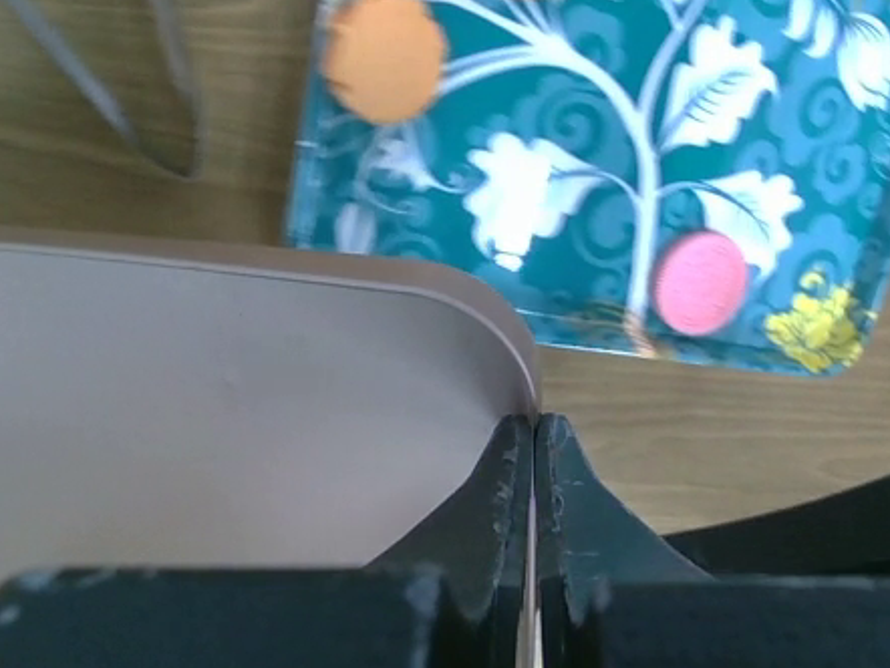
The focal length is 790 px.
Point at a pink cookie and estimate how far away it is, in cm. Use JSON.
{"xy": [703, 276], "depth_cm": 33.0}
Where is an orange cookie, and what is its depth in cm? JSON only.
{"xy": [385, 51], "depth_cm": 24.4}
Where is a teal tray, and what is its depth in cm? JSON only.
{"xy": [744, 71], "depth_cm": 31.3}
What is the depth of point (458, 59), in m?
0.270
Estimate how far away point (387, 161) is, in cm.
27.2
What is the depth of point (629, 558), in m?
0.080
